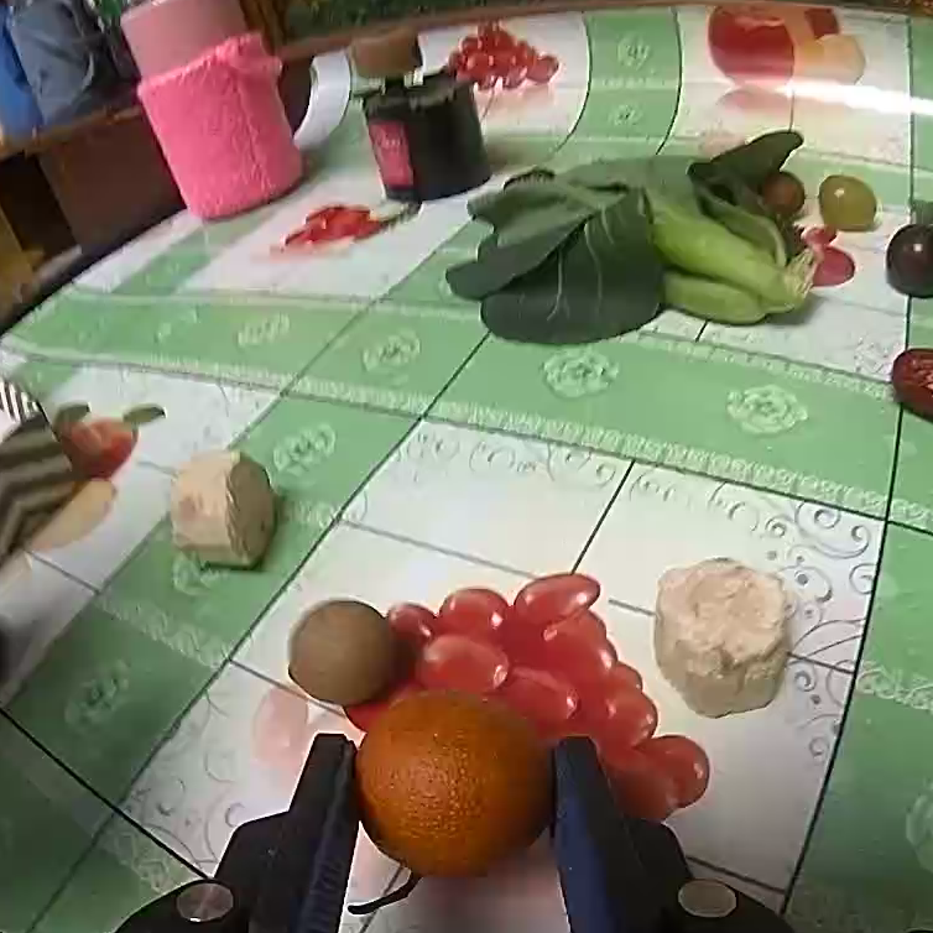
Width-wise, the orange comes in at 2.7 centimetres.
The z-distance from the camera to the pale chunk is 13.3 centimetres.
The brown round fruit is at a depth of 15.2 centimetres.
